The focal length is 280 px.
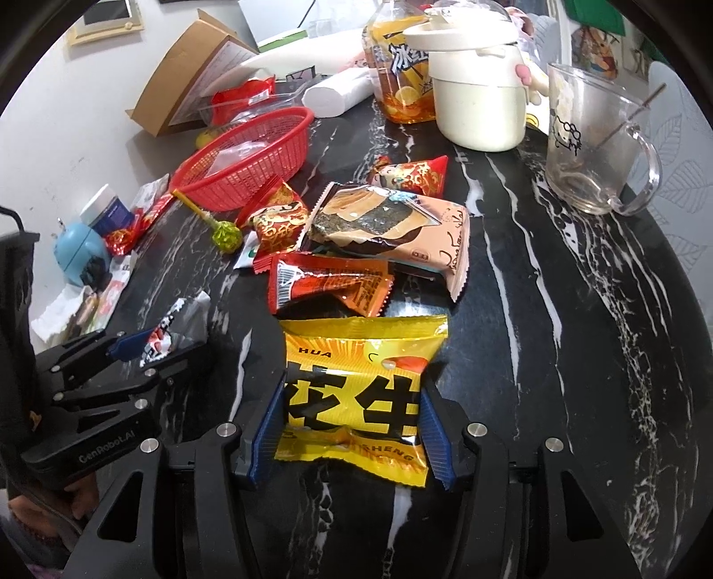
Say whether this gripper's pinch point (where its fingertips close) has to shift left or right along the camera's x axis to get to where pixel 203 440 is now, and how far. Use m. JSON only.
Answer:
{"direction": "left", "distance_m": 0.045}

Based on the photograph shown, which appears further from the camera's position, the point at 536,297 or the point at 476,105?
the point at 476,105

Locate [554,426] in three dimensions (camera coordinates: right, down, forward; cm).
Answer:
(9.6, 5.8, 9.4)

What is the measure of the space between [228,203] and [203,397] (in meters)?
0.184

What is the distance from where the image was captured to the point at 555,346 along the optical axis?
11.4 centimetres

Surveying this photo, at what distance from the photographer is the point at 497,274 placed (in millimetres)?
146

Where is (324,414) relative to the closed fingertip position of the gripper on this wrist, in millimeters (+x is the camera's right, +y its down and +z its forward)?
(-11, 6, -29)

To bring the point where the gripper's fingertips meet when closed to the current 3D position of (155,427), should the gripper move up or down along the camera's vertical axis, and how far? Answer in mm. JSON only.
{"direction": "down", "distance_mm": 20}

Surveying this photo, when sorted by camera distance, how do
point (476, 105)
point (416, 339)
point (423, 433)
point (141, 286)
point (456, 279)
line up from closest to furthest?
point (423, 433), point (416, 339), point (456, 279), point (476, 105), point (141, 286)

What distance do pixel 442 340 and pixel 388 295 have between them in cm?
4.8

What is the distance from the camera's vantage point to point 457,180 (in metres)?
0.203

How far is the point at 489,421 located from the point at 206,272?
0.234 meters

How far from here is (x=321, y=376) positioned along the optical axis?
4.13 inches

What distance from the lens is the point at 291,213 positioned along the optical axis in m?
0.180

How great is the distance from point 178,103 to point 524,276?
567 mm

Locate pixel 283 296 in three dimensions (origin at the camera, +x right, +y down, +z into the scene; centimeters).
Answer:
(-4.0, -0.5, 15.9)

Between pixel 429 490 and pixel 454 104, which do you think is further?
pixel 454 104

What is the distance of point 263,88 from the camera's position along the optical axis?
37.5 centimetres

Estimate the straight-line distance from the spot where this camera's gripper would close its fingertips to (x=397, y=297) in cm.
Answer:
5.4

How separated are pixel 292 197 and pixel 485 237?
14.1 centimetres

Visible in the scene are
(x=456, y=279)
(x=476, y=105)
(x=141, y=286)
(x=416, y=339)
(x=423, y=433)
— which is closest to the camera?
(x=423, y=433)

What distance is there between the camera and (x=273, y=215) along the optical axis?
178mm

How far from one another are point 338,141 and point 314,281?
0.236 meters

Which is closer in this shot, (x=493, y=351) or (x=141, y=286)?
(x=493, y=351)

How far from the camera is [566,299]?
0.125 meters

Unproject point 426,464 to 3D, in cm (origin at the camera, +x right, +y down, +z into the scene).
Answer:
(3.1, 6.6, 9.6)

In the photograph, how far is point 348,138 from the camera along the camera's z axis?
0.299m
